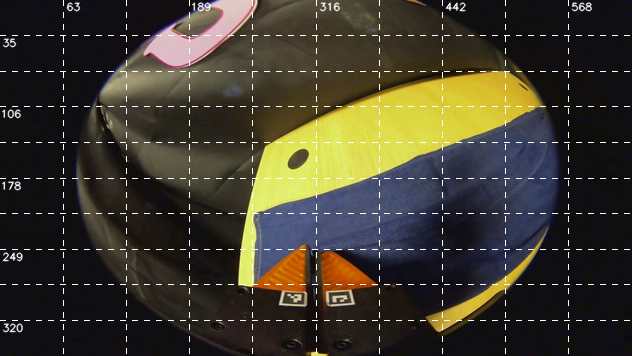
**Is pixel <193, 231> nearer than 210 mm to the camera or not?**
Nope.

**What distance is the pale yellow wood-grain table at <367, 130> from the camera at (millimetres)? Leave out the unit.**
290

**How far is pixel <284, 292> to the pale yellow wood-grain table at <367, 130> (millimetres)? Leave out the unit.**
306

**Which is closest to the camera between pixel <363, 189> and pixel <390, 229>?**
pixel <390, 229>

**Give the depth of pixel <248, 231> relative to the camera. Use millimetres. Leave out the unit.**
300

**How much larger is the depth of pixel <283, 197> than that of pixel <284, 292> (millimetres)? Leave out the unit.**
239

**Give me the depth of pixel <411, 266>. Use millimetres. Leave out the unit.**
115

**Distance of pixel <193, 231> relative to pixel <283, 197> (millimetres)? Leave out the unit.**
462

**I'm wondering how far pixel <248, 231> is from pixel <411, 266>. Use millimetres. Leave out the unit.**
299

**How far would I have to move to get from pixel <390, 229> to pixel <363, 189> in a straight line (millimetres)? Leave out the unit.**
73

